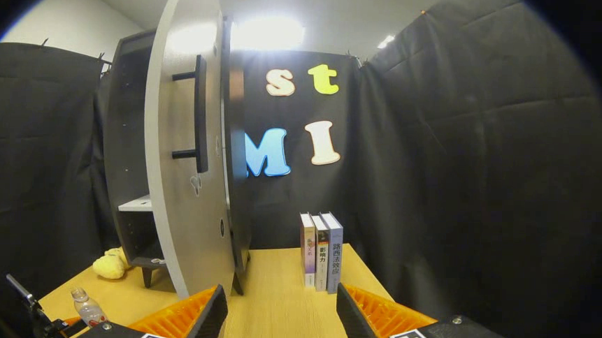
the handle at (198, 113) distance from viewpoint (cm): 20
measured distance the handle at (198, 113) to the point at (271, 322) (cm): 58
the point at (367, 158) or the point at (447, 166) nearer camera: point at (447, 166)
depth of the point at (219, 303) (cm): 12
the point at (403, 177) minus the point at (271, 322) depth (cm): 46
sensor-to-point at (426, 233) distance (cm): 76
